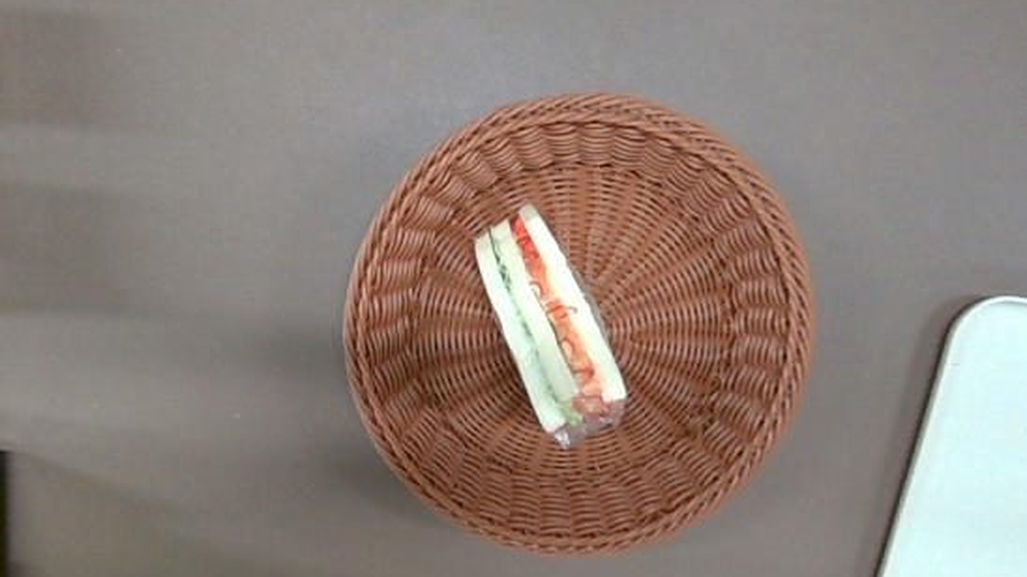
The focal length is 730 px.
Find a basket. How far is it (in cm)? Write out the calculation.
Pixel: (703, 306)
Endpoints: (451, 516), (709, 129)
Apparent span = sqrt((709 - 451)^2 + (516 - 129)^2) = 465 px
Actual span ≈ 28.9 cm
Depth = focal length * actual span / apparent span = 730 * 28.9 / 465 = 45.4 cm
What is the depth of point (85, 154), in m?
0.487
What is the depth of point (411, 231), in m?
0.460
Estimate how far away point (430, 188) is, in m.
0.440
